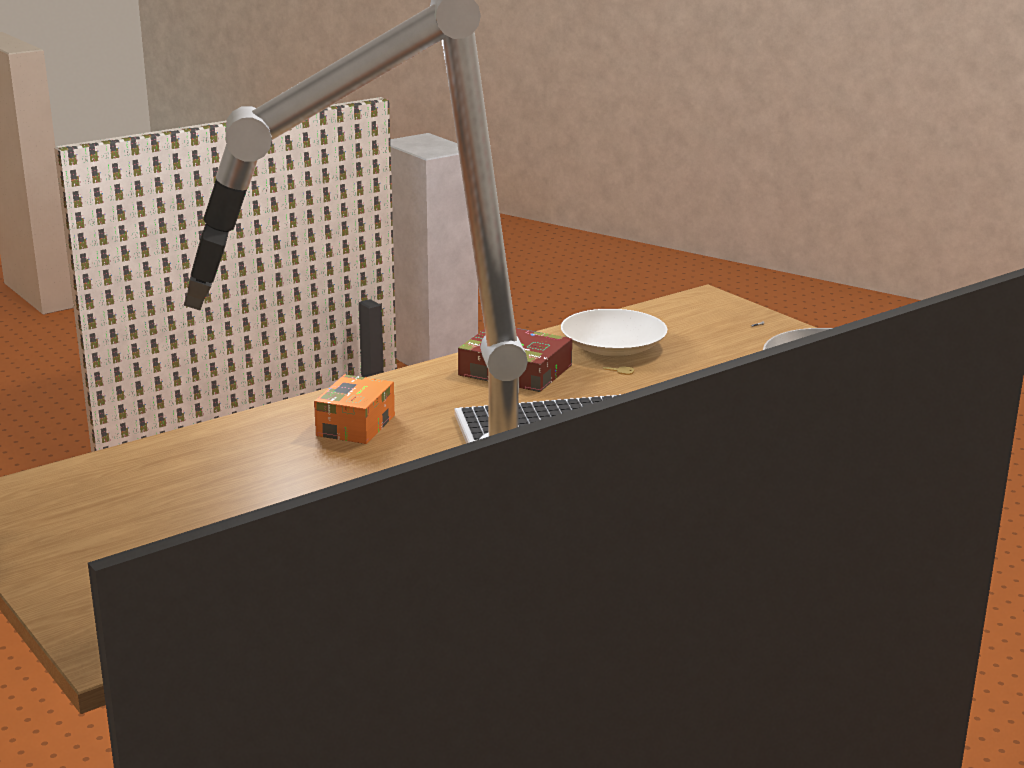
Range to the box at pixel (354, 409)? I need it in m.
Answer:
approximately 2.21 m
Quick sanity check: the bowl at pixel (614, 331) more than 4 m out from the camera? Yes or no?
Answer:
no
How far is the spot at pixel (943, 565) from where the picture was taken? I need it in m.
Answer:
approximately 2.39 m
